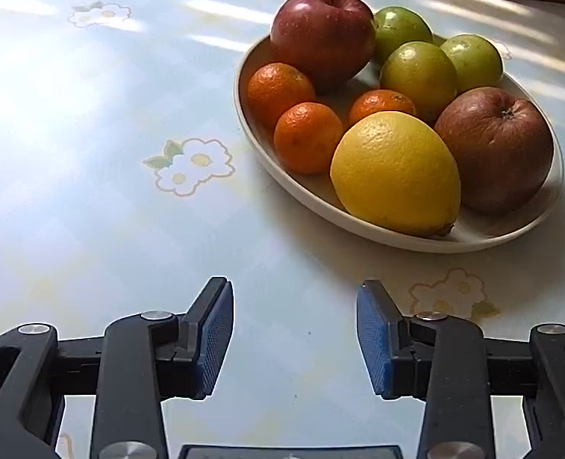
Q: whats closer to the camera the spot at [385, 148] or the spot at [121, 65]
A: spot at [385, 148]
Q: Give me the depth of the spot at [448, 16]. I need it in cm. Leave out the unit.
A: 45.2
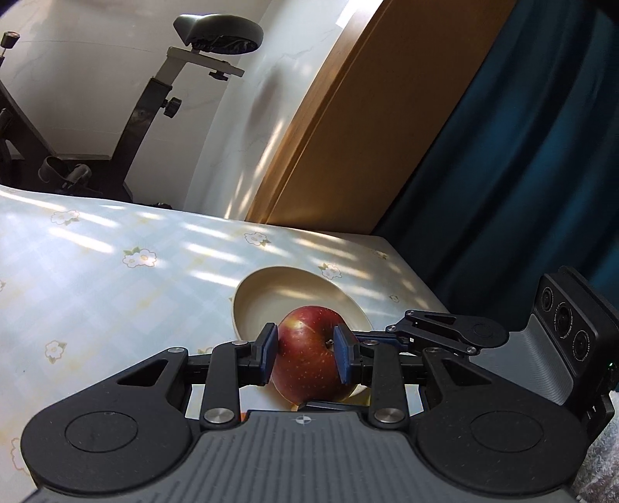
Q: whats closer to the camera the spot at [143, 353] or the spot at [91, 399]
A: spot at [91, 399]
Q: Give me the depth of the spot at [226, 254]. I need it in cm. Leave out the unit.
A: 39.4
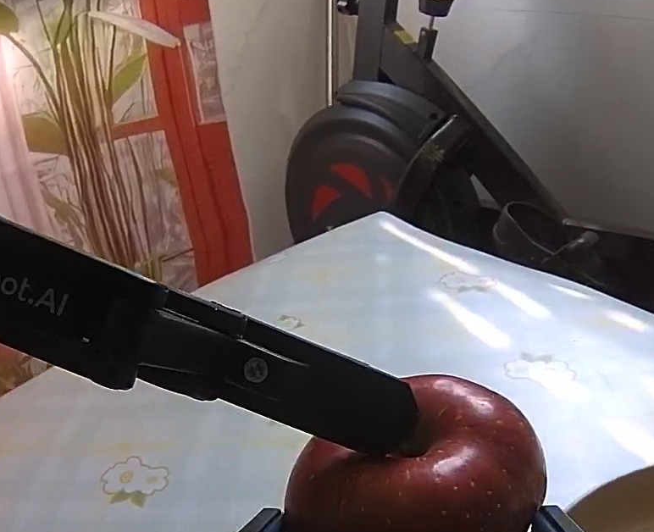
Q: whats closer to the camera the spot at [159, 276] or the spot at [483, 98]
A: spot at [159, 276]
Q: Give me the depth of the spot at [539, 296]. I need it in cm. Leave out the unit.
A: 47.9
